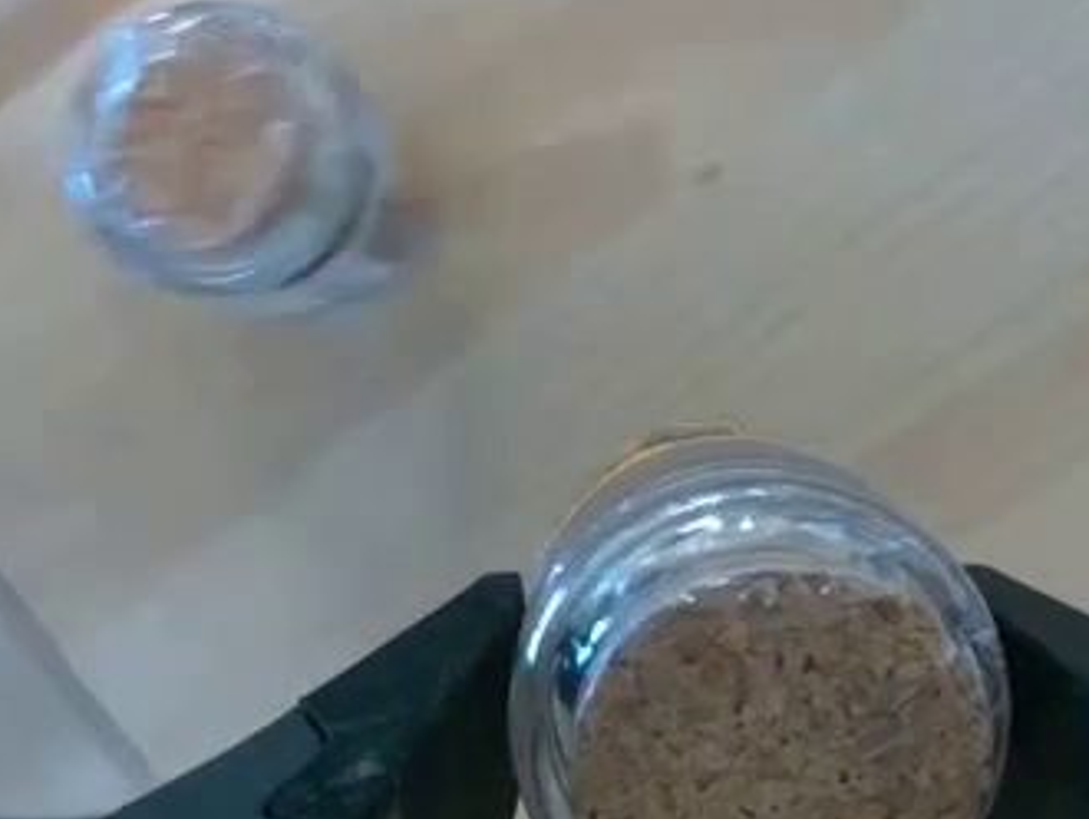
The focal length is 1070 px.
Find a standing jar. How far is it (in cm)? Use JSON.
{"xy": [222, 153], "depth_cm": 14.0}
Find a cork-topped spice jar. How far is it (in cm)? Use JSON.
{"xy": [760, 738], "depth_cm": 7.8}
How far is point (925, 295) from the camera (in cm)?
19.1
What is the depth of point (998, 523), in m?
0.192
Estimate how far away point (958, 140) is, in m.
0.190
